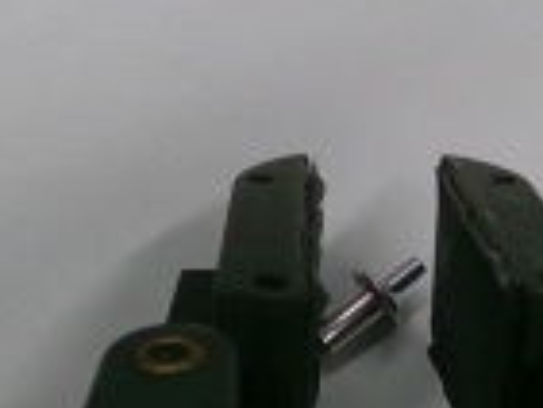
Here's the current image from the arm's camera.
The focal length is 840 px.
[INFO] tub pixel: not found
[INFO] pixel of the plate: not in view
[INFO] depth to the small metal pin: 10.7 cm
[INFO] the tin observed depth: not visible
